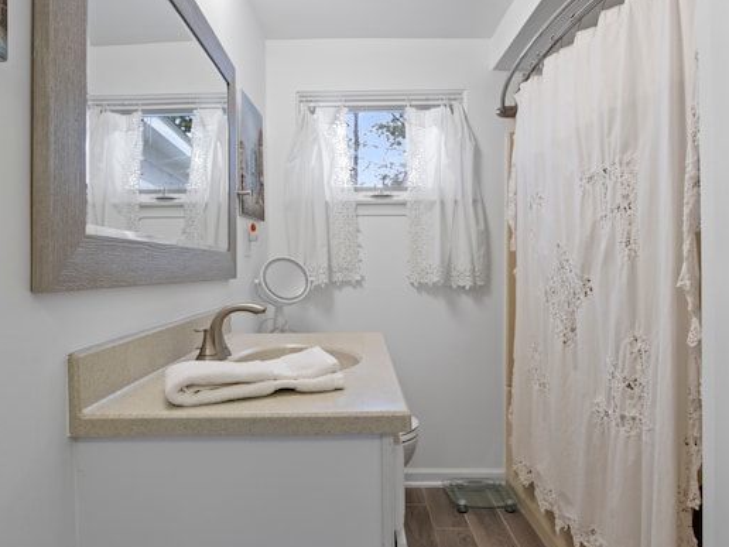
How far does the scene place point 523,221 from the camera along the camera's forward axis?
7.07 feet

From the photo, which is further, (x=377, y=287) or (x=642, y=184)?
(x=377, y=287)

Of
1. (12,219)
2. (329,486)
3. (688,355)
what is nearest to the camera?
(12,219)

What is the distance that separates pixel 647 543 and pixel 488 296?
145 centimetres

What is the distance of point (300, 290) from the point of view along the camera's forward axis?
7.37ft

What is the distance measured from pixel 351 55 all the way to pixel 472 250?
1.26 m

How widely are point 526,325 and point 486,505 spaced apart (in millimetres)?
941

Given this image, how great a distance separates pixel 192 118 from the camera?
1357mm

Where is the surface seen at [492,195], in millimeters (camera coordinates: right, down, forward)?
(689, -423, 2612)

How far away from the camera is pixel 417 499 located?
2.45 meters

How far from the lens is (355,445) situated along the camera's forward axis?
86 centimetres

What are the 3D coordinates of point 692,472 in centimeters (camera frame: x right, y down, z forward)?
(81, 50, 123)

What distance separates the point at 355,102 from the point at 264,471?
86.2 inches

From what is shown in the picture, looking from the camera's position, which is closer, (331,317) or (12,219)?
(12,219)

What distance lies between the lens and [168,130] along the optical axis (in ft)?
3.92

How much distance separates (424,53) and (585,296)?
5.50 feet

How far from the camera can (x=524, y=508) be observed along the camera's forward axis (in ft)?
7.48

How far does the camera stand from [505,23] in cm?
238

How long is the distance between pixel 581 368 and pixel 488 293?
1.02 metres

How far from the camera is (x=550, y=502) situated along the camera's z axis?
6.12 ft

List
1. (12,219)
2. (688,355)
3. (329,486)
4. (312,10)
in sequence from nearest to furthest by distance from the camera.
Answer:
(12,219) < (329,486) < (688,355) < (312,10)

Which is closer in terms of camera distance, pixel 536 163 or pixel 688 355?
pixel 688 355

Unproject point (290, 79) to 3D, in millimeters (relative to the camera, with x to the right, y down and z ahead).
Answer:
(-412, -1067, 2572)
